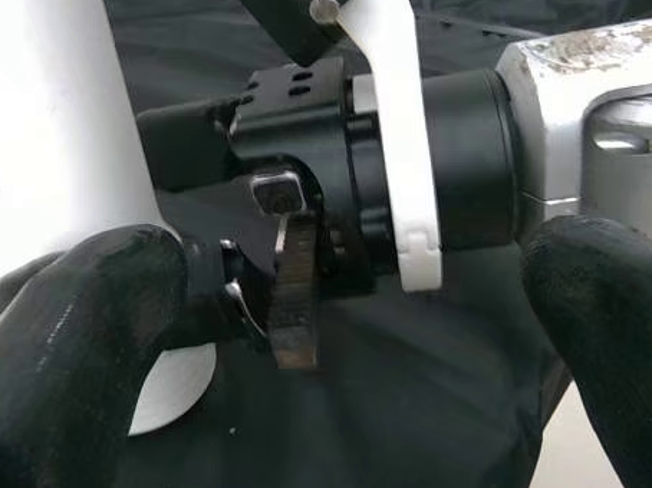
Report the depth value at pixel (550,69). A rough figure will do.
approximately 12 centimeters
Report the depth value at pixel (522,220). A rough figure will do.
approximately 14 centimeters
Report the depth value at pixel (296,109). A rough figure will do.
approximately 13 centimeters
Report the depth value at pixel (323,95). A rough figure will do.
approximately 13 centimeters
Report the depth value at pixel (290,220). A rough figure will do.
approximately 14 centimeters
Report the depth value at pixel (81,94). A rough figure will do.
approximately 12 centimeters
